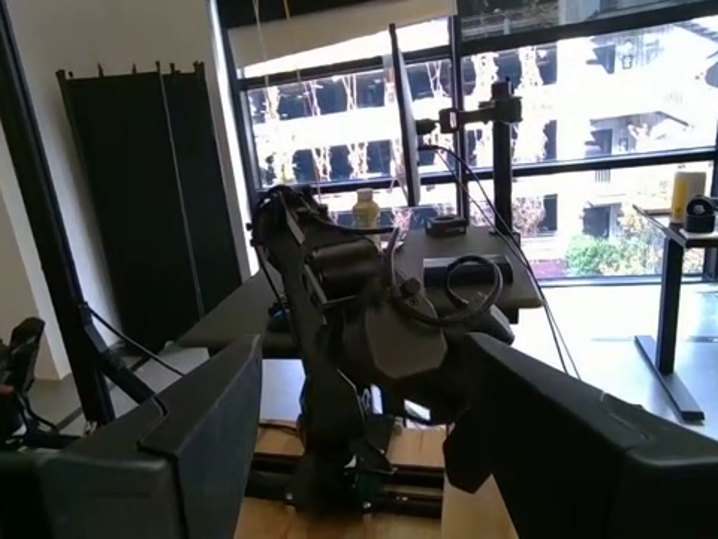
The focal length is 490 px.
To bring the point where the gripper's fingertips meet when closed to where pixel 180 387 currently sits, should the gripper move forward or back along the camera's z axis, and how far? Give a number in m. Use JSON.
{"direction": "back", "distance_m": 0.034}

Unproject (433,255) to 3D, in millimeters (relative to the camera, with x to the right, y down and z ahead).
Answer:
(177, -34, 1198)

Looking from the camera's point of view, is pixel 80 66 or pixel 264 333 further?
pixel 80 66

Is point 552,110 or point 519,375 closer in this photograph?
point 519,375

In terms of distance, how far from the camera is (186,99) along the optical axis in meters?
3.03

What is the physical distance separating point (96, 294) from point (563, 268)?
3227mm

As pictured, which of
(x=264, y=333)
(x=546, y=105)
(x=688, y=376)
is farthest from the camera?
(x=546, y=105)

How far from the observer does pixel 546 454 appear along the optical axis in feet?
0.25

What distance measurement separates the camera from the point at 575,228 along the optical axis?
11.416ft

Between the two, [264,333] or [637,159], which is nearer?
[264,333]

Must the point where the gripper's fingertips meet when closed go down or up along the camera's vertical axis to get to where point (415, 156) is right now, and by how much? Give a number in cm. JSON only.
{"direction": "up", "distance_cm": 22.6}

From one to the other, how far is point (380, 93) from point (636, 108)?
1.63 m

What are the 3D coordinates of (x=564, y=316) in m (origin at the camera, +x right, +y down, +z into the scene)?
(1.279, 0.296, 3.128)

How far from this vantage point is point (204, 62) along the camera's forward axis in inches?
123.38

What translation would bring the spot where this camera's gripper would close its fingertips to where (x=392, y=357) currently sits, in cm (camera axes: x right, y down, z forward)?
(2.1, 4.6, 25.0)

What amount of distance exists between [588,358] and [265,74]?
8.993 feet

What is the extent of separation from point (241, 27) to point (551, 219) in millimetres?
2547

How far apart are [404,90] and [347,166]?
271.2 cm

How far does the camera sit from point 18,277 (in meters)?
2.59

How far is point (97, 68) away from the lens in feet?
9.36

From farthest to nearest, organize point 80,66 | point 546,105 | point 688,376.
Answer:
1. point 546,105
2. point 80,66
3. point 688,376

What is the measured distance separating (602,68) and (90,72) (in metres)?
3.19

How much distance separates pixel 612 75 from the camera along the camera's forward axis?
10.346 feet

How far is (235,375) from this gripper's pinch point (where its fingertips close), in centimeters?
3.7

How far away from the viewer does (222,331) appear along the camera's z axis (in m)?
1.10

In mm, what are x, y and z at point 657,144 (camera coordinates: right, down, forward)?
(1915, -805, 3248)

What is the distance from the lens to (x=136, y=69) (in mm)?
2949
